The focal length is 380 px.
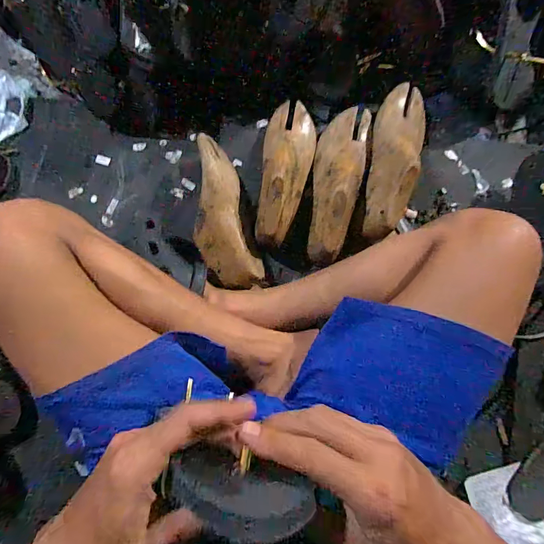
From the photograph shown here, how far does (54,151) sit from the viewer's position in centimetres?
60.2

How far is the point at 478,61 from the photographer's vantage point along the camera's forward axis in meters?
0.552

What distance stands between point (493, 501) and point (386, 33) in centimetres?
67.0

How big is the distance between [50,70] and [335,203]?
1.782 ft

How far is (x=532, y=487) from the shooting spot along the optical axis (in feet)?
1.891

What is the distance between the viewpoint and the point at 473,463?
0.575 m

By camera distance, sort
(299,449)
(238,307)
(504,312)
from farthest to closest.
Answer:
(238,307)
(504,312)
(299,449)

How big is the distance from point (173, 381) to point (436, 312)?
0.306m

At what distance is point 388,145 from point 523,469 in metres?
0.489

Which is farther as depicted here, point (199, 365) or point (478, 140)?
point (478, 140)

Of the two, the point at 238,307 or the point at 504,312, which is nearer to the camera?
the point at 504,312

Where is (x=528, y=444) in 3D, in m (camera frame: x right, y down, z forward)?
(0.358, 0.237, 0.580)

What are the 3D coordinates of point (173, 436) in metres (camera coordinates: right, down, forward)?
(-0.062, 0.101, 0.249)

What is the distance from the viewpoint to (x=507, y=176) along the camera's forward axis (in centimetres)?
58.8

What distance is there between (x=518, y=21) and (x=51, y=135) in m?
0.730

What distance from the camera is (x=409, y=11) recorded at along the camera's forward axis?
505 mm

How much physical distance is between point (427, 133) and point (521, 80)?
14.8 centimetres

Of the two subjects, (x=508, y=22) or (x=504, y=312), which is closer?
(x=504, y=312)

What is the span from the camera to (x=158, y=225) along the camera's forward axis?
594 millimetres

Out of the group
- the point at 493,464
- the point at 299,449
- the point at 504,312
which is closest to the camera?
the point at 299,449

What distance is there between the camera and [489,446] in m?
0.576

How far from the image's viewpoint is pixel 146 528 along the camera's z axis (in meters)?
0.243

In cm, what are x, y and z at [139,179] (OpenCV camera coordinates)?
(-21.6, -15.3, 60.3)
